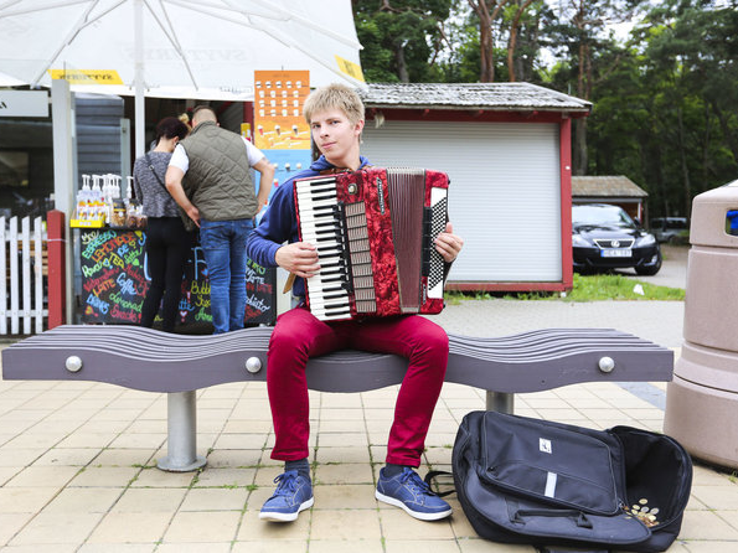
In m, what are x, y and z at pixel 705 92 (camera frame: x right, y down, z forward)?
(13.10, -7.18, 27.28)

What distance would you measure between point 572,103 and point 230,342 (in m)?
8.96

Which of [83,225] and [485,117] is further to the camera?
[485,117]

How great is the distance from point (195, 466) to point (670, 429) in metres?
2.34

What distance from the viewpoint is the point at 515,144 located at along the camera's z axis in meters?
11.4

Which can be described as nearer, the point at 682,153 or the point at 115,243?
the point at 115,243

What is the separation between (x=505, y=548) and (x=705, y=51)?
29748mm

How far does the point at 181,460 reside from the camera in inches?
127

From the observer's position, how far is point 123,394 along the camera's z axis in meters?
4.69

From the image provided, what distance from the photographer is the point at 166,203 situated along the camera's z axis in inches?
225

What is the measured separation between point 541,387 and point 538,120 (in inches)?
356

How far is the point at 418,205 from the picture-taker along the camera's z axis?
111 inches

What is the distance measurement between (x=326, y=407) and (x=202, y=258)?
8.30 feet

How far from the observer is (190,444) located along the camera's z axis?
3236 millimetres

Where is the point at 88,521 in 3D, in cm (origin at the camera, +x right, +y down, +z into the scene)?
(-108, 94, 266)

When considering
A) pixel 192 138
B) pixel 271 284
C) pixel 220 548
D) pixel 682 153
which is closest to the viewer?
pixel 220 548

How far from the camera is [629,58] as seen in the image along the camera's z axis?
102 ft

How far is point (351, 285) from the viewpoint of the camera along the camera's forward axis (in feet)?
9.31

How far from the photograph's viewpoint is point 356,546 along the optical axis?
2480 millimetres

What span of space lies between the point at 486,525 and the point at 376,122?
8489mm

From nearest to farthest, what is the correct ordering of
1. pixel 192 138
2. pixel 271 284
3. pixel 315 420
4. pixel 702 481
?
pixel 702 481 < pixel 315 420 < pixel 192 138 < pixel 271 284

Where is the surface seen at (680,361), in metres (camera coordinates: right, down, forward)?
(1.55, 0.42, 3.49)
